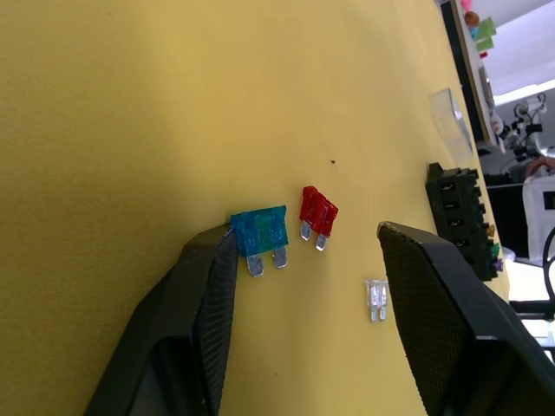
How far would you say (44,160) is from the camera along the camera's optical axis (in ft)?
0.22

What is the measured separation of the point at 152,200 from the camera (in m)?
0.08

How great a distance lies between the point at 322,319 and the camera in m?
0.12

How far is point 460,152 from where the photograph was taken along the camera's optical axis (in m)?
0.39

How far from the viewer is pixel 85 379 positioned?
64mm

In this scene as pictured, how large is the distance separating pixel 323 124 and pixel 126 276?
0.11m

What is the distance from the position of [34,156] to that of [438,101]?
0.36 metres

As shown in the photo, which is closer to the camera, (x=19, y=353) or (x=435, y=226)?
(x=19, y=353)

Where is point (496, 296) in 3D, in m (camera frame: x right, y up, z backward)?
(0.041, -0.017, -0.063)

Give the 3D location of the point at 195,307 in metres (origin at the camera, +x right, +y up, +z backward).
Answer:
(-0.014, -0.017, -0.059)

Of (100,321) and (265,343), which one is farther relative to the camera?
(265,343)

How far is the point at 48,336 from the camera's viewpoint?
6.1cm

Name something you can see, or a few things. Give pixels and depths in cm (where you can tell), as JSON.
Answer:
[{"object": "blue fuse", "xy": [260, 232], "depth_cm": 9.1}, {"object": "clear fuse", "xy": [376, 297]}, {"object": "red fuse", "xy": [316, 211], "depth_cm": 12.5}, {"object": "clear cover", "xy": [450, 116]}]

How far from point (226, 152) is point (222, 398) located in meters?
0.07

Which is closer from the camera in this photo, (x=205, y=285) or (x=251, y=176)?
(x=205, y=285)

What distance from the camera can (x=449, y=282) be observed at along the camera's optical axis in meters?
0.06

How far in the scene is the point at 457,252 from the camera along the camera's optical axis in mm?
73
